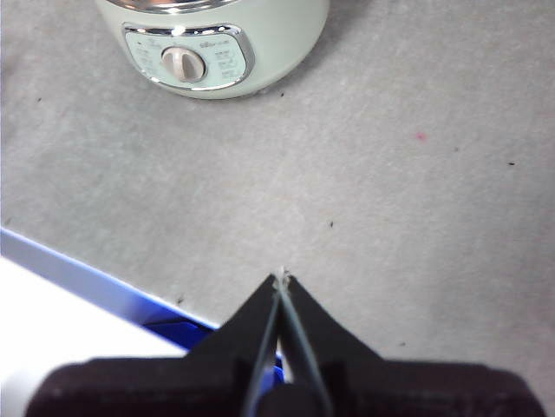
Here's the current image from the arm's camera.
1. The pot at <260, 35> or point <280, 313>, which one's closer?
Point <280, 313>.
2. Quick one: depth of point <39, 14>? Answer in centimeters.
52.9cm.
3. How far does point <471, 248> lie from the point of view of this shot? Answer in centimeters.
36.0cm.
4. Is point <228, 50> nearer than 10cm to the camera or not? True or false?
False.
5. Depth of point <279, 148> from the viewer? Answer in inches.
16.5in.
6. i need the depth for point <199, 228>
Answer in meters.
0.397m.
